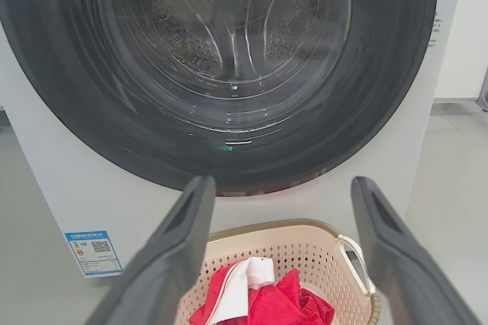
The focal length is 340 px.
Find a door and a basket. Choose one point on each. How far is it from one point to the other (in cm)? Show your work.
Door: at (219, 23), depth ≈ 44.6 cm
Basket: at (289, 237), depth ≈ 56.9 cm
Gap in the image plane ≈ 32.2 cm
Depth gap = 56.9 - 44.6 = 12.3 cm
Straight-line distance = √(gap in the image plane² + depth gap²) = √(32.2² + 12.3²) = 34.5 cm
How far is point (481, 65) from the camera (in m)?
1.14
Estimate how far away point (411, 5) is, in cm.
37.9
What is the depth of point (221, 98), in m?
0.49
